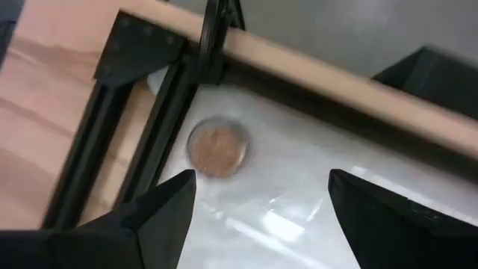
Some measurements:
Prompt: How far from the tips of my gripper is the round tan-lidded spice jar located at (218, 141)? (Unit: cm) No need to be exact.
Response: 4

